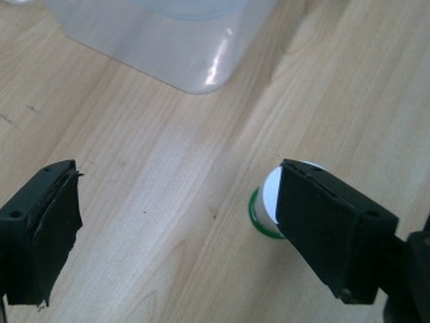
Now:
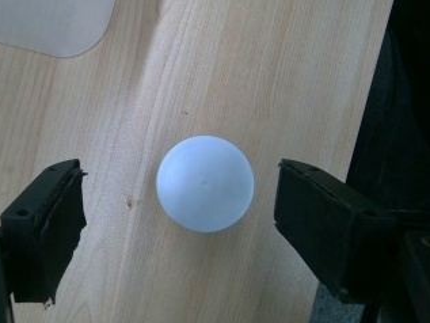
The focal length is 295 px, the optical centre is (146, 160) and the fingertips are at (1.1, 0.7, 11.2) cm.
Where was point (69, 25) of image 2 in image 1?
[199, 71]
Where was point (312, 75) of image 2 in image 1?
[392, 151]
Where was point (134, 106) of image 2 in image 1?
[237, 140]
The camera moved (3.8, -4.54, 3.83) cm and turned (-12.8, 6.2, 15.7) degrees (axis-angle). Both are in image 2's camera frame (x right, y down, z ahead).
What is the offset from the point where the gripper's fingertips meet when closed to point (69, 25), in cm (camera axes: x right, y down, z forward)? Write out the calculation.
Match in image 1: (199, 71)
Lens distortion: small
With the camera's turn undone = (199, 71) rotated by (12.8, -6.2, -15.7) degrees = (133, -14)
Disparity in x = 133 - 69 = 64 px
Pixels from centre = 133 - 146 = -13 px
Depth = (focal length * move right - pixels from centre * move ahead) / disparity = (295 * 3.8 - (-13) * 3.83) / 64 = (1121 - (-49.79)) / 64 = 1170.79 / 64 = 18.3 cm
Right of the camera = (x - centre x) * depth / focal length = (69 - 146) * 18.3 / 295 = -4.8 cm
Down from the camera = (y - centre y) * depth / focal length = (25 - 160) * 18.3 / 295 = -8.4 cm
Offset = (right, down, depth) - fingertips = (-4.8, -8.4, 18.3) - (1.1, 0.7, 11.2) = (-5.9, -9.1, 7.1) cm
Is that point where the fingertips would close? no
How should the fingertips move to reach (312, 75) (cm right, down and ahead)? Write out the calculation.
Match in image 1: (392, 151)
Lens distortion: small
With the camera's turn undone = (392, 151) rotated by (12.8, -6.2, -15.7) degrees = (334, 26)
Disparity in y = 26 - 75 = -49 px
Pixels from centre = 26 - 160 = -134 px
Depth = (focal length * move down - pixels from centre * move ahead) / disparity = (295 * (-4.54) - (-134) * 3.83) / (-49) = (-1339.3 - (-513.22)) / (-49) = -826.08 / (-49) = 16.9 cm
Right of the camera: about 9.6 cm
Down from the camera: about -5.0 cm
Offset = (right, down, depth) - fingertips = (9.6, -5.0, 16.9) - (1.1, 0.7, 11.2) = (8.5, -5.7, 5.7) cm
Is that point where the fingertips would close? no
